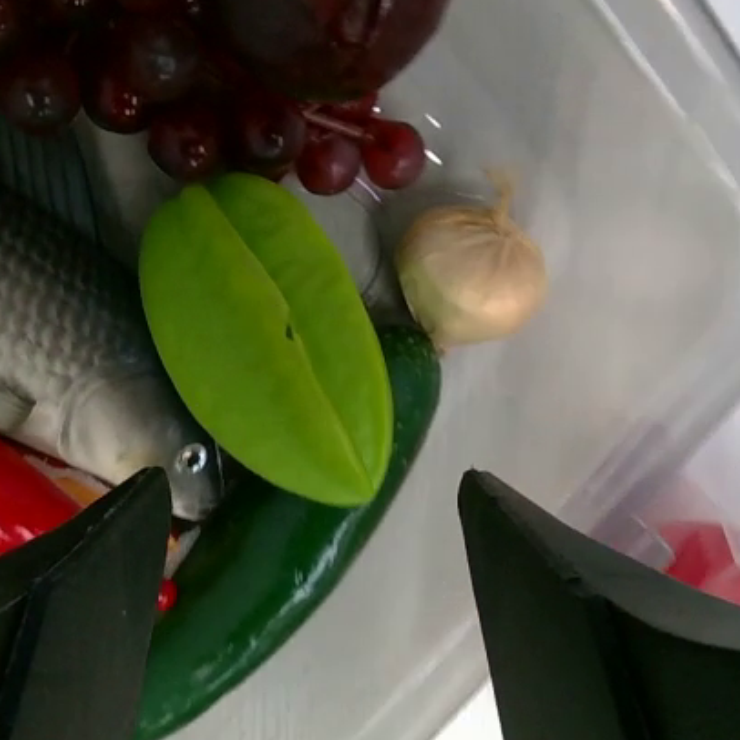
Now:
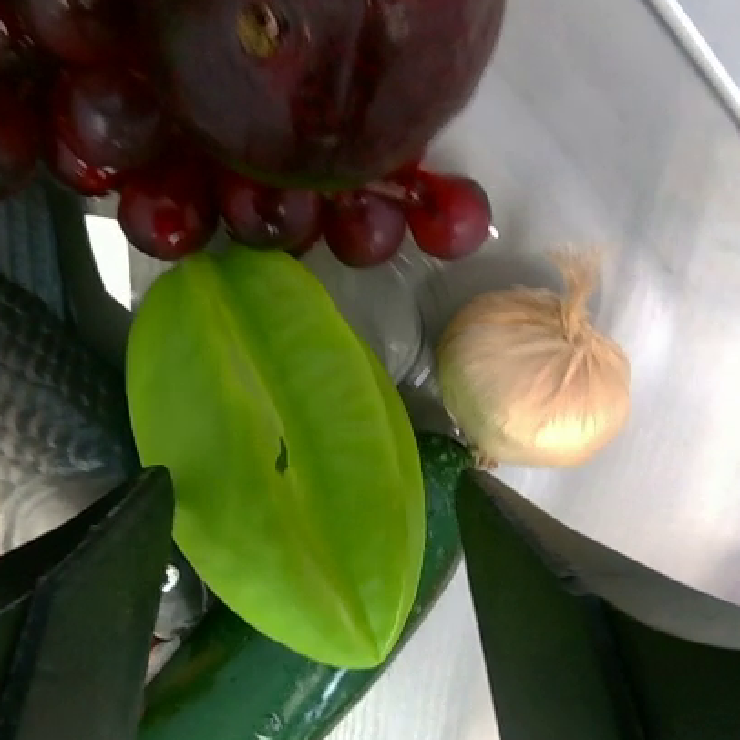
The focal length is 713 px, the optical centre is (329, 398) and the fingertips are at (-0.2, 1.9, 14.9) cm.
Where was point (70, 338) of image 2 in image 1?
[103, 255]
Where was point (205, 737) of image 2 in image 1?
[237, 599]
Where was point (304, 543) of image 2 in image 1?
[309, 394]
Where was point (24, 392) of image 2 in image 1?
[76, 299]
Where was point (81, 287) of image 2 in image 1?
[106, 214]
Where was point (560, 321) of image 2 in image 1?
[492, 220]
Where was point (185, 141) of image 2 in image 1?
[214, 78]
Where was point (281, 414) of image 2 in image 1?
[284, 296]
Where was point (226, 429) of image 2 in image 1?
[236, 317]
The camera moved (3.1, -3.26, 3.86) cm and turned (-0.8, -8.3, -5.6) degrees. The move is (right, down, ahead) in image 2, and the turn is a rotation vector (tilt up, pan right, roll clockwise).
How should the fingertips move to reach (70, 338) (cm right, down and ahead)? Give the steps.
In image 1: (103, 255)
Lens distortion: small
Without the rotation = (103, 255) rotated by (0.8, 8.3, 5.6) degrees = (227, 234)
Shift in x = 227 - 70 = 157 px
Pixels from centre = 227 - 329 = -102 px
Depth = (focal length * move right - pixels from centre * move ahead) / shift = (713 * 3.1 - (-102) * 3.86) / 157 = (2210.3 - (-393.72)) / 157 = 2604.02 / 157 = 16.6 cm
Right of the camera = (x - centre x) * depth / focal length = (70 - 329) * 16.6 / 713 = -6.0 cm
Down from the camera = (y - centre y) * depth / focal length = (338 - 398) * 16.6 / 713 = -1.4 cm
Offset = (right, down, depth) - fingertips = (-6.0, -1.4, 16.6) - (-0.2, 1.9, 14.9) = (-5.8, -3.3, 1.7) cm
Would closing now pinch that exact spot? no
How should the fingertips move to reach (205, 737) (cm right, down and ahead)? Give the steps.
In image 1: (237, 599)
Lens distortion: small
Without the rotation = (237, 599) rotated by (0.8, 8.3, 5.6) degrees = (322, 582)
Shift in y = 582 - 737 = -155 px
Pixels from centre = 582 - 398 = 184 px
Depth = (focal length * move down - pixels from centre * move ahead) / shift = (713 * (-3.26) - 184 * 3.86) / (-155) = (-2324.38 - 710.24) / (-155) = -3034.62 / (-155) = 19.6 cm
Right of the camera = (x - centre x) * depth / focal length = (205 - 329) * 19.6 / 713 = -3.4 cm
Down from the camera = (y - centre y) * depth / focal length = (737 - 398) * 19.6 / 713 = 9.3 cm
Offset = (right, down, depth) - fingertips = (-3.4, 9.3, 19.6) - (-0.2, 1.9, 14.9) = (-3.2, 7.4, 4.7) cm
Would closing now pinch that exact spot? no
